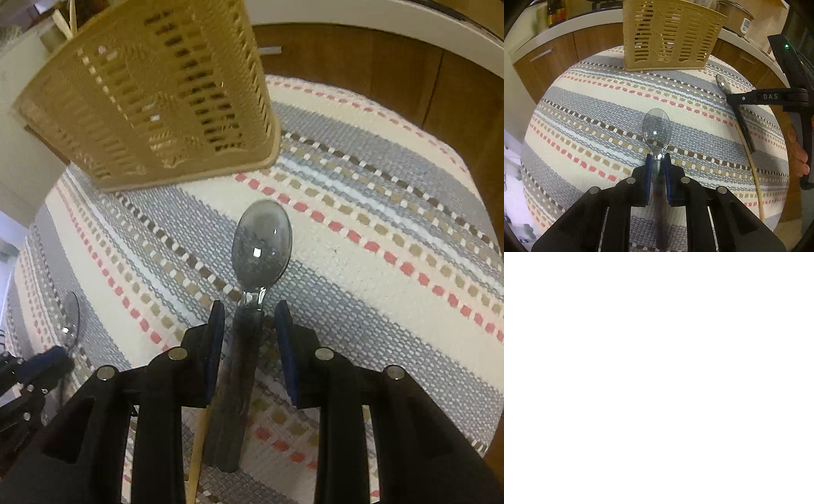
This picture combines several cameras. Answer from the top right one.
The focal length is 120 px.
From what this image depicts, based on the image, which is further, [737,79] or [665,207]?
[737,79]

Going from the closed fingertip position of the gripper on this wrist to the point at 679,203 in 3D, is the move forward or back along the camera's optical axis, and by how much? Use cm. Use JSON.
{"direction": "back", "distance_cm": 7.0}

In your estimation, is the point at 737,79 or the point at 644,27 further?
the point at 737,79

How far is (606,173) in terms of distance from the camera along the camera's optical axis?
117 mm

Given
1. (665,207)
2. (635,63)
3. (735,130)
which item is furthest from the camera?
(635,63)

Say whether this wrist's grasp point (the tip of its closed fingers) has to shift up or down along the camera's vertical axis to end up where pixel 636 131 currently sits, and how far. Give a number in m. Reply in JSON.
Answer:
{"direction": "up", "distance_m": 0.031}

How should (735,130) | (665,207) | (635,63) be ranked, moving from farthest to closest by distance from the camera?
(635,63) > (735,130) > (665,207)

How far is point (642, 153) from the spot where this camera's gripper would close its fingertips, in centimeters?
1.9

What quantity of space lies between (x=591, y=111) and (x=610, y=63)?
0.434 ft

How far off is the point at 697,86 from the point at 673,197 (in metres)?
0.199

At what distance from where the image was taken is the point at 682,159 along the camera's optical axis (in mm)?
136

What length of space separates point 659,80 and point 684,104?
0.064m

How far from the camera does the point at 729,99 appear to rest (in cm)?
17.8

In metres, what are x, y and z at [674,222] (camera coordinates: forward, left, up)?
(0.099, -0.017, -0.102)

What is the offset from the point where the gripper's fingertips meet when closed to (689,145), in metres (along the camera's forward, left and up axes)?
(0.016, -0.039, 0.013)

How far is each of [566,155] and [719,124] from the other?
224mm

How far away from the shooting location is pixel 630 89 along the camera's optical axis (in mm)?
181

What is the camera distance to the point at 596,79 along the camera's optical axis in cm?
18.8

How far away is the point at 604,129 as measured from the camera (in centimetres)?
14.3

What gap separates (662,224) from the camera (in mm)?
91

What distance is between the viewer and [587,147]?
0.419ft

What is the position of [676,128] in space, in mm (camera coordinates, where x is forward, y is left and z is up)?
(157, -24, 0)

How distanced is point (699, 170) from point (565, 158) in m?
0.171

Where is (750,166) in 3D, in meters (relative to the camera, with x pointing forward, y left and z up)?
(0.140, -0.143, -0.060)

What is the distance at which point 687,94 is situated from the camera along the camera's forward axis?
0.627 ft

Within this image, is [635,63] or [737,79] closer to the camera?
[635,63]
